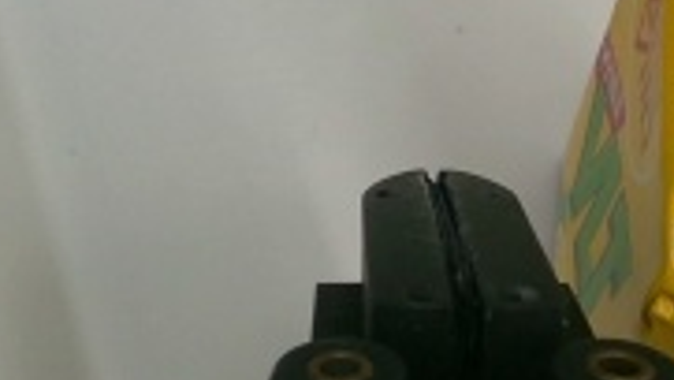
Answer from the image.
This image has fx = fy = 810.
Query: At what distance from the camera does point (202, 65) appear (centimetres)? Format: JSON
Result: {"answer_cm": 22.9}
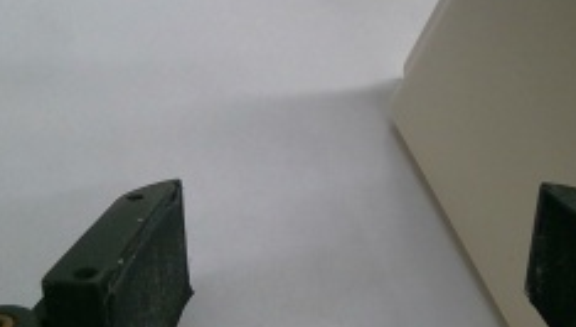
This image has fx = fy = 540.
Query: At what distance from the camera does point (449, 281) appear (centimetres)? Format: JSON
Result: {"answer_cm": 15.4}
